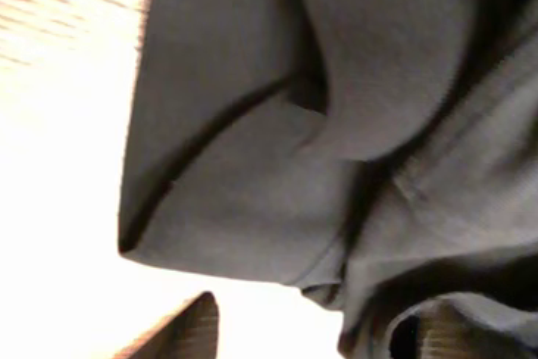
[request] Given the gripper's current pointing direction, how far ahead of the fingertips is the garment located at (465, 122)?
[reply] 47 mm.
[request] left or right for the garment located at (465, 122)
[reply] Right.
